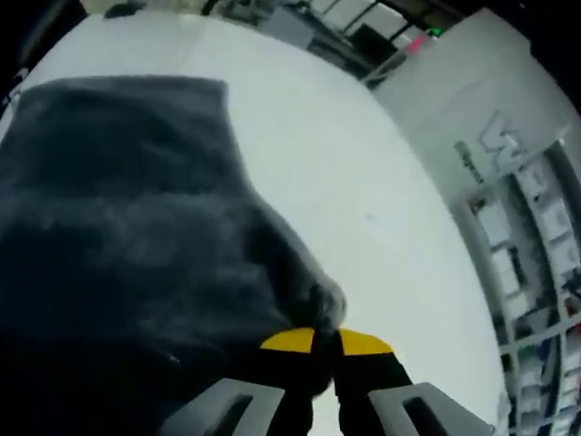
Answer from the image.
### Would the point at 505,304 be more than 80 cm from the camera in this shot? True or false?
true

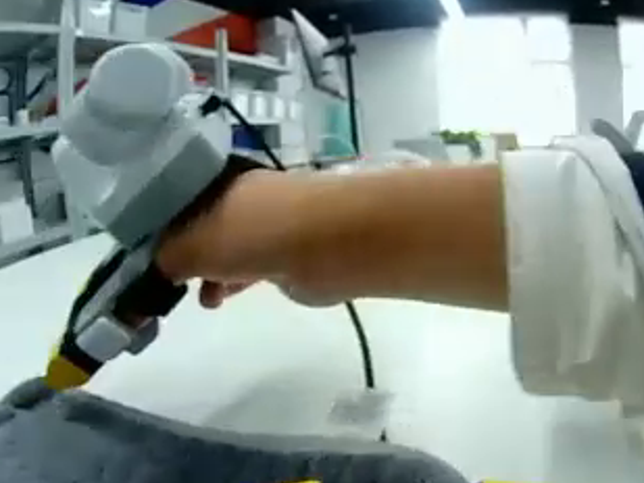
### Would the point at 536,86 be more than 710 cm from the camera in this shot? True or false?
false

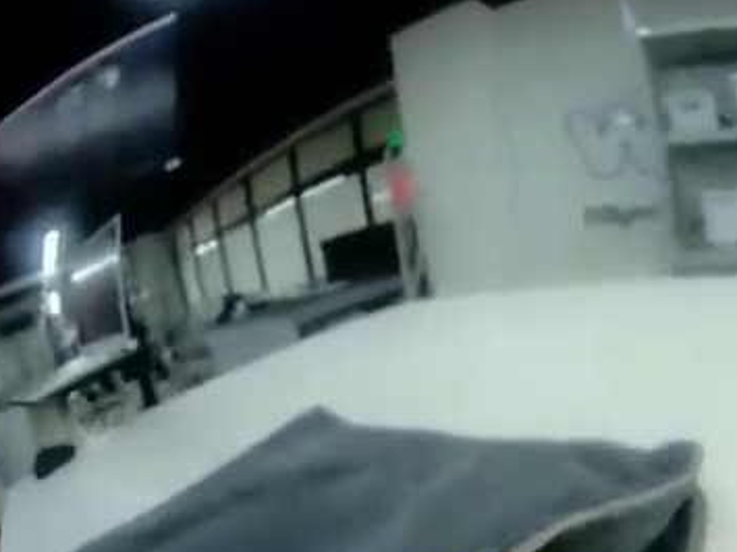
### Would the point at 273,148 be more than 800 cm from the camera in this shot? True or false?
false

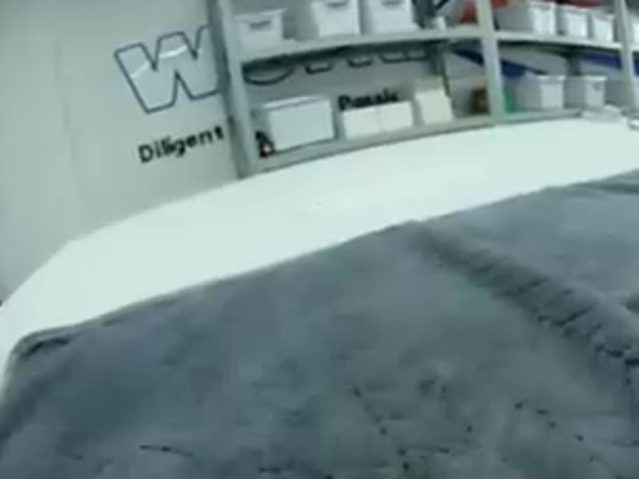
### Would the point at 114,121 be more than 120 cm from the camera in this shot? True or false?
true

